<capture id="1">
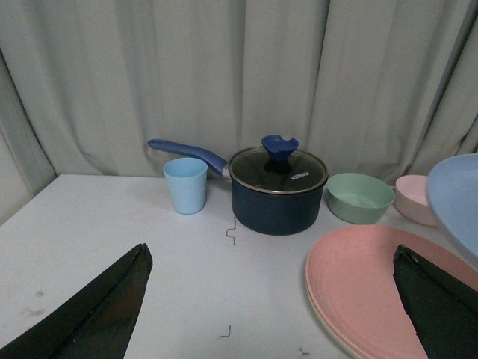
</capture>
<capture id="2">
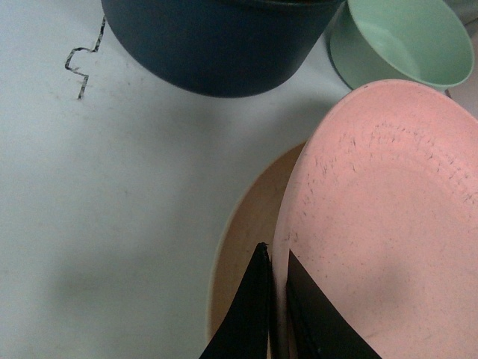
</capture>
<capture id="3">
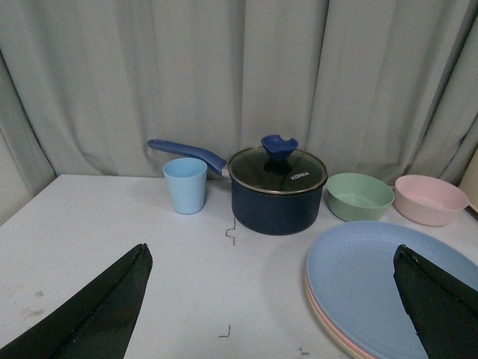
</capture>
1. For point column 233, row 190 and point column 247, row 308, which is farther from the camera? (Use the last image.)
point column 233, row 190
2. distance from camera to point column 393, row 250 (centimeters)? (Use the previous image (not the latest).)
14.5 cm
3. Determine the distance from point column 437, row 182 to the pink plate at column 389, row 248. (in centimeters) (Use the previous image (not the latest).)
6.7 cm
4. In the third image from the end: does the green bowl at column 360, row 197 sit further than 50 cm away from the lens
yes
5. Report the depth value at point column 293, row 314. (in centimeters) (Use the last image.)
36.8 cm
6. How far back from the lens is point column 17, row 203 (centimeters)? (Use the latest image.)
55.3 cm
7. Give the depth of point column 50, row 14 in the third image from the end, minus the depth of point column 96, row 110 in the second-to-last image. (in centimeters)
28.8 cm
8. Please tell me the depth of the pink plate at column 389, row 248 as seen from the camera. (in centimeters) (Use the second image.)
14.4 cm
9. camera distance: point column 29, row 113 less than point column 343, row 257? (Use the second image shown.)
no
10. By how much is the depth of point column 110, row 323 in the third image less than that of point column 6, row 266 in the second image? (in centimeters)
6.1 cm
